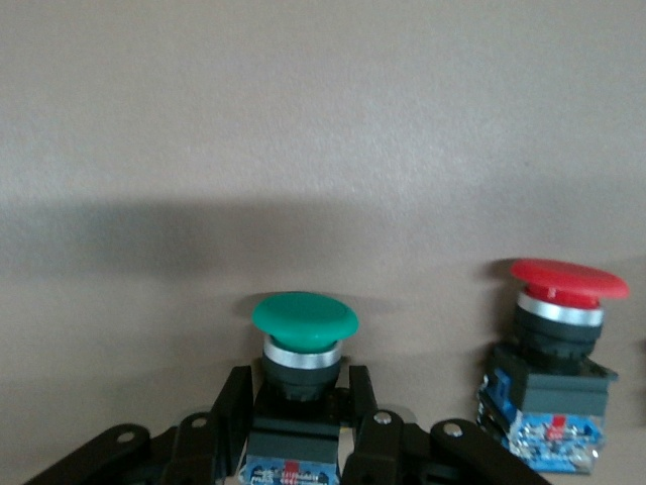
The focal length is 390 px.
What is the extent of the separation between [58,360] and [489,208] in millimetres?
184

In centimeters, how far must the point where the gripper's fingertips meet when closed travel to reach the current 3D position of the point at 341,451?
3.6

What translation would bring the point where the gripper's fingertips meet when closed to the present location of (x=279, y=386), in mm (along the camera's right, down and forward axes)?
(-6, -7, -20)

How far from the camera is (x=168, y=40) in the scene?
143 millimetres

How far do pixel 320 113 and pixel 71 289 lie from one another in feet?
0.390

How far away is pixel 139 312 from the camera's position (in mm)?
154

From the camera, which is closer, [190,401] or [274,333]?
[274,333]

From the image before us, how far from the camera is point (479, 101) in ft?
0.501

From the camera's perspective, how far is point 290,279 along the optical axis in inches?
6.17

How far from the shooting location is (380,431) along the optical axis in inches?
4.31

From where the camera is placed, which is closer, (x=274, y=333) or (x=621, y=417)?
(x=274, y=333)

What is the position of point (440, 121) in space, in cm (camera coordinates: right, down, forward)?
(4.5, -4.8, 15.3)

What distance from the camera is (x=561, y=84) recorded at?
15.4 centimetres

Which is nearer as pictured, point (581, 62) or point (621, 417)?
point (581, 62)

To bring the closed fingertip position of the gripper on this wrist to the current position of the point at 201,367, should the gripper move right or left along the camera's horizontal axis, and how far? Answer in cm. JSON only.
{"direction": "left", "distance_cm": 4.0}

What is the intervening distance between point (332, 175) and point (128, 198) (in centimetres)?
7.9

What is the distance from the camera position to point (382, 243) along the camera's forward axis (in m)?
0.157

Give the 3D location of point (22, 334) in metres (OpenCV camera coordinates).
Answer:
(-0.119, 0.036, 0.152)

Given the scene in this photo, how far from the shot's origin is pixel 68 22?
140 mm

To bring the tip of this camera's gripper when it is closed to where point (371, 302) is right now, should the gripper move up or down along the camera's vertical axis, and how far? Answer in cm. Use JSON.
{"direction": "up", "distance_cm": 3.6}

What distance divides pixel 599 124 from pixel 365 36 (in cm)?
10.1

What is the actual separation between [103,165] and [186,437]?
102 millimetres

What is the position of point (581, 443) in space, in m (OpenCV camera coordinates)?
(0.094, 0.073, 0.141)

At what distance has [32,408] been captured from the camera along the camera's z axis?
0.156 m

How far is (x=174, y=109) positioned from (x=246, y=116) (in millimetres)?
27
